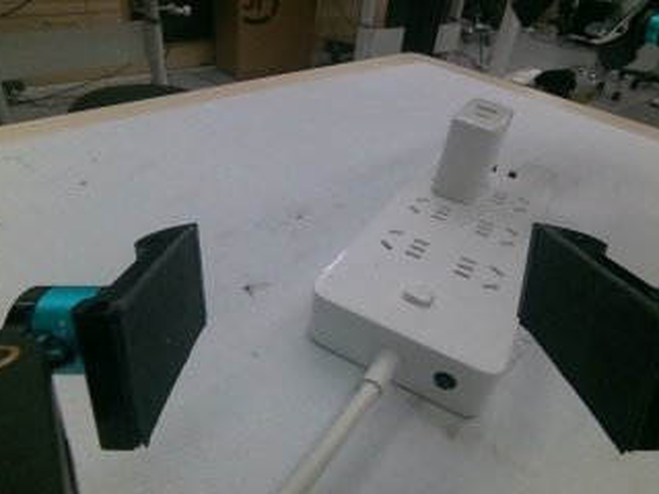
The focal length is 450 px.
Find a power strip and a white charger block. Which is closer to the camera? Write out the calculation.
Power strip: at (419, 291), depth ≈ 19.5 cm
White charger block: at (482, 118), depth ≈ 25.0 cm
Comparison: 19.5 < 25.0
Closer to the camera: power strip
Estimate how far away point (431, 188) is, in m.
0.282
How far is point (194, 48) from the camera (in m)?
3.052
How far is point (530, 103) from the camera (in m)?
0.581
